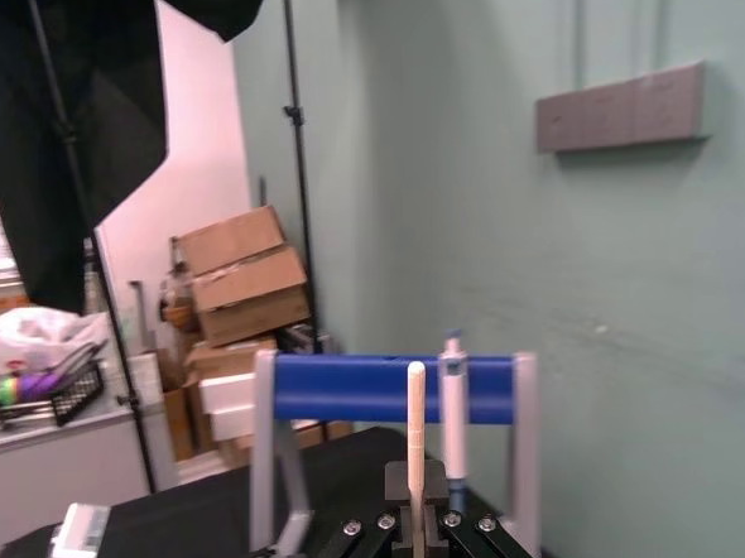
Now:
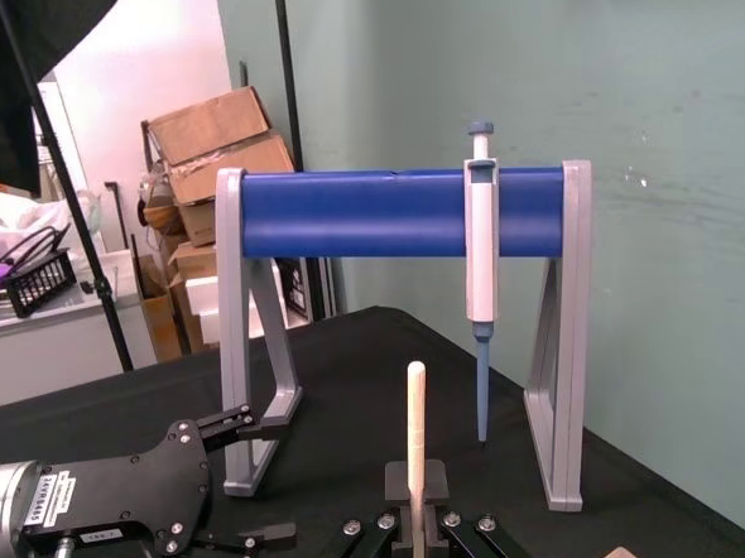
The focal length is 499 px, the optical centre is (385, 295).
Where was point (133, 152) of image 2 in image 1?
[156, 253]
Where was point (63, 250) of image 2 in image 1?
[98, 360]
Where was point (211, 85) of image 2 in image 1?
[232, 198]
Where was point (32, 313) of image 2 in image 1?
[69, 422]
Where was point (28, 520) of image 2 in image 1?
out of view
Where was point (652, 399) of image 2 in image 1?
[623, 517]
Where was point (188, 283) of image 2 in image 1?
[203, 383]
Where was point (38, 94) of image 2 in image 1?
[93, 234]
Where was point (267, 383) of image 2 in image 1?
[283, 508]
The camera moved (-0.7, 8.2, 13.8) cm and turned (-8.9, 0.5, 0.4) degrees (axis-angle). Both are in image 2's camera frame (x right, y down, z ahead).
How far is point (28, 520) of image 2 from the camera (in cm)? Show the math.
Same point in image 1: out of view, so can't triangulate
Estimated depth ≈ 27.5 cm
